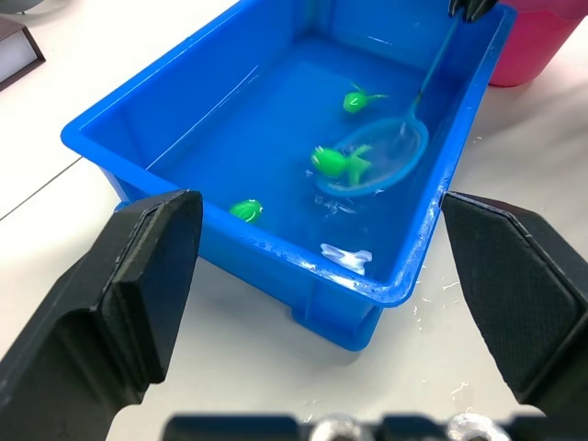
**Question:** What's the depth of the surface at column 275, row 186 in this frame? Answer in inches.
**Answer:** ~10.0 in

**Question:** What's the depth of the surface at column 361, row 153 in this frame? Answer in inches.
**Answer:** ~10.1 in

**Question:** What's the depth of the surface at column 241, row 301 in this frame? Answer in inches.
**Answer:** ~8.7 in

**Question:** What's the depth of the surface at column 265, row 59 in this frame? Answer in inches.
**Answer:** ~12.5 in

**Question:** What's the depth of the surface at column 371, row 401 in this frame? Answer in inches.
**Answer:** ~7.8 in

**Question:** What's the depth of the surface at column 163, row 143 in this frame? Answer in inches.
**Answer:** ~10.0 in

